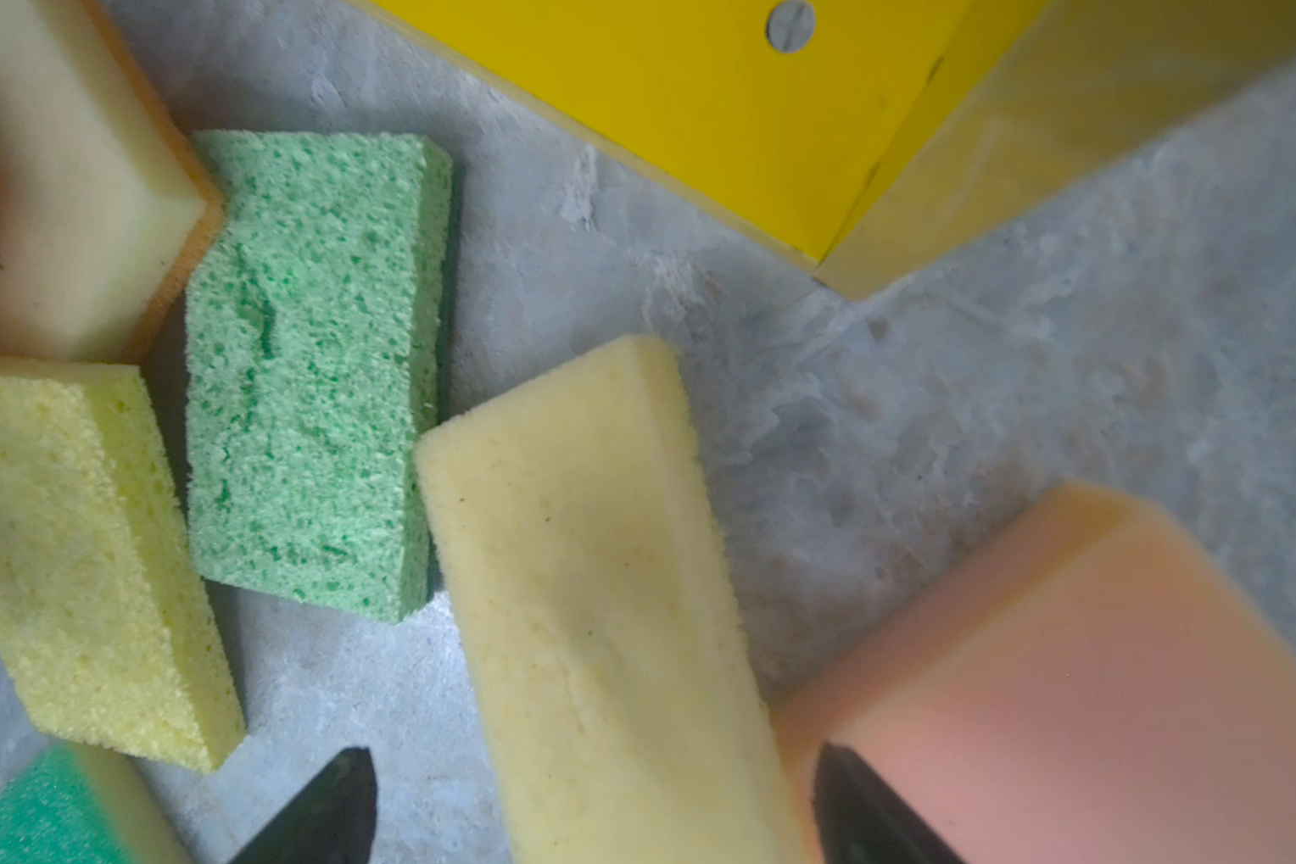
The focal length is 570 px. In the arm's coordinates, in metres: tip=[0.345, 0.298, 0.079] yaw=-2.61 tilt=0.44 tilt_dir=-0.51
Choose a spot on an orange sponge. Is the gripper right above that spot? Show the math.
Orange sponge: pixel (1101, 693)
Going straight down, the gripper lands at: (616, 699)
Offset right in the image ≈ 0.090 m
Offset up in the image ≈ 0.007 m
Image right, in the arm's axes = (cos(yaw), sin(yaw)) = (cos(-2.61), sin(-2.61)) = (-0.862, -0.507)
Image up, in the arm's axes = (-sin(yaw), cos(yaw)) = (0.507, -0.862)
Move = offset right × image right + offset up × image up = 0.090 × (-0.862, -0.507) + 0.007 × (0.507, -0.862) = (-0.074, -0.052) m
Target = tip + move = (0.345, 0.298) + (-0.074, -0.052) = (0.271, 0.246) m
Distance to move = √((-0.074)² + (-0.052)²) = 0.090 m
Lined up (within 0.02 m)? 0.090 ≥ 0.02, so no
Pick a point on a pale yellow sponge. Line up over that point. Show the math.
Pale yellow sponge: pixel (598, 615)
Going straight down, the gripper lands at: (616, 699)
Offset right in the image ≈ -0.003 m
Offset up in the image ≈ 0.016 m
Image right, in the arm's axes = (cos(yaw), sin(yaw)) = (cos(-2.61), sin(-2.61)) = (-0.862, -0.507)
Image up, in the arm's axes = (-sin(yaw), cos(yaw)) = (0.507, -0.862)
Move = offset right × image right + offset up × image up = -0.003 × (-0.862, -0.507) + 0.016 × (0.507, -0.862) = (0.011, -0.012) m
Target = tip + move = (0.345, 0.298) + (0.011, -0.012) = (0.356, 0.286) m
Distance to move = √(0.011² + (-0.012)²) = 0.016 m
Lined up already (within 0.02 m)? 0.016 < 0.02, so yes
